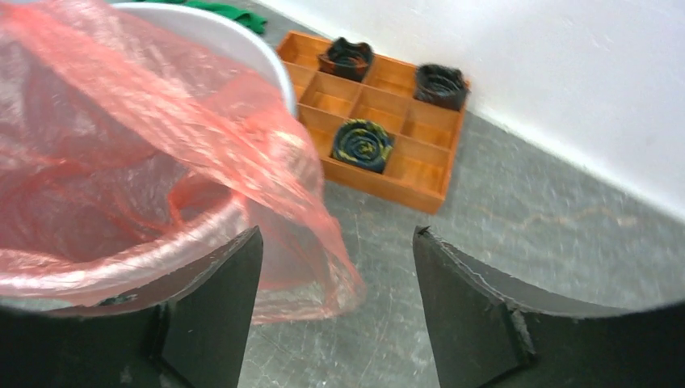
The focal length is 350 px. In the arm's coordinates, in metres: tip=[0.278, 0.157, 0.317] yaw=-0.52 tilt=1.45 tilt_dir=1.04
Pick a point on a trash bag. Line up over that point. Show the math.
Trash bag: pixel (212, 174)
Going straight down, the gripper lands at: (321, 350)
Offset right in the picture ≈ -0.069 m
Offset up in the picture ≈ 0.053 m
Picture right, in the arm's axes = (cos(yaw), sin(yaw)) = (cos(-0.52), sin(-0.52)) = (0.868, -0.497)
Picture up, in the arm's axes = (-sin(yaw), cos(yaw)) = (0.497, 0.868)
Move = offset right × picture right + offset up × picture up = -0.069 × (0.868, -0.497) + 0.053 × (0.497, 0.868) = (-0.034, 0.080) m
Goal = tip + move = (0.278, 0.157) + (-0.034, 0.080) = (0.244, 0.237) m
Distance to move = √((-0.034)² + 0.080²) = 0.087 m
Lined up to begin with (within 0.02 m)? 0.087 ≥ 0.02, so no
